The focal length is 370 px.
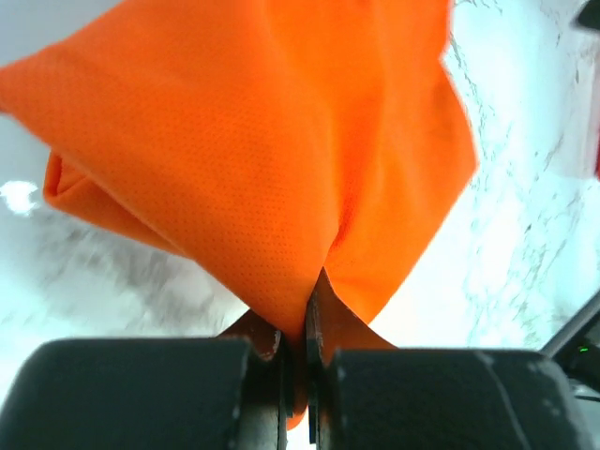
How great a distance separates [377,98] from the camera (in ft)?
0.57

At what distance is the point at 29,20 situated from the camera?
0.14 m

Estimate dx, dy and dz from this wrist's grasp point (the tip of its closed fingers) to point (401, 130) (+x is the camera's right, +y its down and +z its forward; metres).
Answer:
(0.054, -0.071, 0.051)

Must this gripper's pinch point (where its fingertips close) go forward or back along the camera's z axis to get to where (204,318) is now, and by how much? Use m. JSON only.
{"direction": "forward", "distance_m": 0.067}

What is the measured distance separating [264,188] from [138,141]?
3.1 cm

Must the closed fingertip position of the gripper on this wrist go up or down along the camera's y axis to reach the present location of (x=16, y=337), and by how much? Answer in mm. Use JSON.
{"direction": "down", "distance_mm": 33}

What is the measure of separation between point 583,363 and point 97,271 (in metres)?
0.64

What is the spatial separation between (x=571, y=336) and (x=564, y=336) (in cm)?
1.6

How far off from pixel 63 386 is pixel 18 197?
0.520ft

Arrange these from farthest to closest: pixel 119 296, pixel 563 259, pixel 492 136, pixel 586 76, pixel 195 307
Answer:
pixel 563 259
pixel 586 76
pixel 492 136
pixel 195 307
pixel 119 296

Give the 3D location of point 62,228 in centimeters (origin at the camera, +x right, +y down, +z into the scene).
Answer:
(-11.0, 0.1, 16.4)

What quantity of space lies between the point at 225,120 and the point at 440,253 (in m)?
0.27

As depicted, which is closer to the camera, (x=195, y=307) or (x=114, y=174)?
(x=114, y=174)

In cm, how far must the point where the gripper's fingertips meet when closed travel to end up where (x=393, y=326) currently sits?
19.3

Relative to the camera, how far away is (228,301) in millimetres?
221

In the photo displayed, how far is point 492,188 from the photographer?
326mm

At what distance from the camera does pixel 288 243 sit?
0.310 feet

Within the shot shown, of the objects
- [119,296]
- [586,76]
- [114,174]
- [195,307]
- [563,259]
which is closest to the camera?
[114,174]

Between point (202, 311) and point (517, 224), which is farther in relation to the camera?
point (517, 224)

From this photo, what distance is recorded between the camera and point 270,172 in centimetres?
9.3

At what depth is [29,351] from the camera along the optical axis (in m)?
0.17

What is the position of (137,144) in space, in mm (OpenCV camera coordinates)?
(-37, -18, 80)

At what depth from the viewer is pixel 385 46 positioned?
181 millimetres

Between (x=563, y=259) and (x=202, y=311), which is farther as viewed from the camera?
(x=563, y=259)

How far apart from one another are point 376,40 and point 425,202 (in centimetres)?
9.1

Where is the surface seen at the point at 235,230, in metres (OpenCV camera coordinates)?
(-0.017, 0.001, 0.088)

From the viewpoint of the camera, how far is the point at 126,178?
80mm
